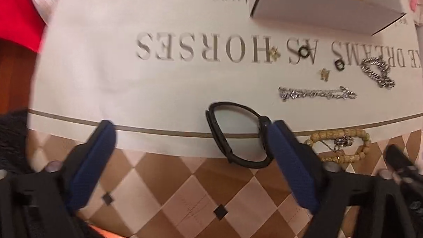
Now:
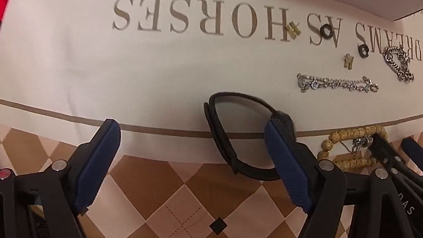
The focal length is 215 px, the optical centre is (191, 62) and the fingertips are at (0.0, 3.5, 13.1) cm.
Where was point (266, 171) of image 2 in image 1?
[257, 164]
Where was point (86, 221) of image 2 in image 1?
[110, 211]
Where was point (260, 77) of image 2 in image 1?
[248, 90]
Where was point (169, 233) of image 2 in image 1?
[180, 219]
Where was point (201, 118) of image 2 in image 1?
[203, 123]
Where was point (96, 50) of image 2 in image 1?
[124, 74]
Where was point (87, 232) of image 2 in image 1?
[109, 221]
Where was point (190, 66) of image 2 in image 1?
[195, 84]
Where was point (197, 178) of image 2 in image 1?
[202, 170]
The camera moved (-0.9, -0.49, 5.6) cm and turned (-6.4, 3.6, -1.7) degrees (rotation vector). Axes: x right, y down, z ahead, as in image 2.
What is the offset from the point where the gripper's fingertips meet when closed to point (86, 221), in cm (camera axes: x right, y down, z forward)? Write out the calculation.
In image 1: (110, 211)
Lens distortion: too large to triangulate
Depth by eye ≈ 13.7 cm
Right of the camera ≈ -9.5 cm
Down from the camera ≈ 14.4 cm
Offset = (right, down, depth) − fingertips = (-9.5, 14.4, 13.7) − (0.0, 3.5, 13.1) = (-9.5, 10.9, 0.6) cm
Between the fingers? no
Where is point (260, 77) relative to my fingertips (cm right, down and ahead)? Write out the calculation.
In image 1: (248, 90)
Lens distortion: small
Corrected for the turn = (248, 90) rotated by (6.4, -3.6, 1.7) degrees = (233, 67)
Parallax in x = 233 − 260 = -27 px
Pixels from centre = 233 − 191 = 42 px
Depth = (focal length × move right − pixels from centre × move ahead) ÷ parallax = (215 × (-0.9) − 42 × 5.6) ÷ (-27) = (-193.5 − 235.2) ÷ (-27) = -428.7 ÷ (-27) = 15.9 cm
Right of the camera ≈ 5.3 cm
Down from the camera ≈ 1.1 cm
Offset = (right, down, depth) − fingertips = (5.3, 1.1, 15.9) − (0.0, 3.5, 13.1) = (5.3, -2.4, 2.8) cm
Between the fingers? no
